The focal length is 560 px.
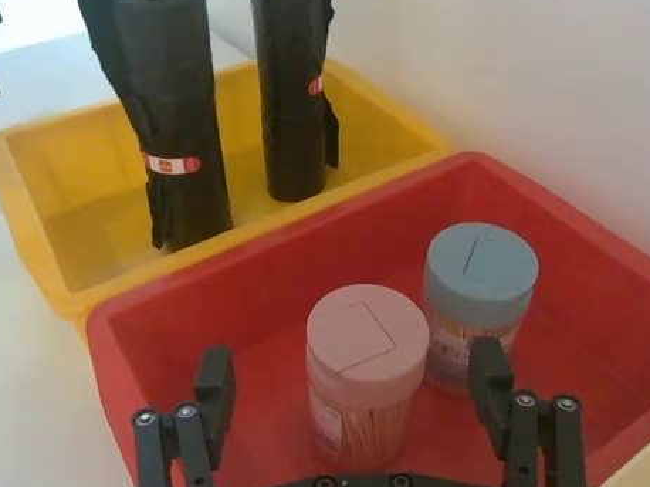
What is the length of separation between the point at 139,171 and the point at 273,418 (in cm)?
21.9

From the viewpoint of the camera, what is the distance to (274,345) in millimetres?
309

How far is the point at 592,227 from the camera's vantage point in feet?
0.910

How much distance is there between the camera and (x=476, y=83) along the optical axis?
36.1cm

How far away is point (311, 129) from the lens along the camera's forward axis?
36.4 cm

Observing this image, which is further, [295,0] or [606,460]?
[295,0]

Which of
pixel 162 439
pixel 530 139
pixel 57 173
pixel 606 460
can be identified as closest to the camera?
pixel 162 439

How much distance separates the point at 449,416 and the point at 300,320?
97 mm

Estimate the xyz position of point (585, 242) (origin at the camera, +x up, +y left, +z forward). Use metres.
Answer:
(0.001, -0.129, 0.274)

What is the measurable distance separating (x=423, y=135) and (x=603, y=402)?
17.9 centimetres

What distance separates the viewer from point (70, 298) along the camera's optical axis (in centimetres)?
24.8

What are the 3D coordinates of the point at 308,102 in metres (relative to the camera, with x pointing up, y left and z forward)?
(0.088, 0.010, 0.351)

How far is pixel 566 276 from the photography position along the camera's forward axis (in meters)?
0.292

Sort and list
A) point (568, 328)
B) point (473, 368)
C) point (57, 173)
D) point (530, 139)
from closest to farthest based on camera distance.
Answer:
point (473, 368), point (568, 328), point (530, 139), point (57, 173)

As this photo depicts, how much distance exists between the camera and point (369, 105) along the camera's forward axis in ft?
1.233

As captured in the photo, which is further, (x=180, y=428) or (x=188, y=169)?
(x=188, y=169)

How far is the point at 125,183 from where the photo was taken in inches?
16.07

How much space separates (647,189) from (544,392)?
0.119m

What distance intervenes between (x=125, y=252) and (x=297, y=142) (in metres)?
0.133

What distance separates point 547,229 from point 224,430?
20.9 centimetres

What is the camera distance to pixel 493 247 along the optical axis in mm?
249

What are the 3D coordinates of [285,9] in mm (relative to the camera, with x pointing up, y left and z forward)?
(129, 21, 308)

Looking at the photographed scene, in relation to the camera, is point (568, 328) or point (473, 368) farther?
point (568, 328)
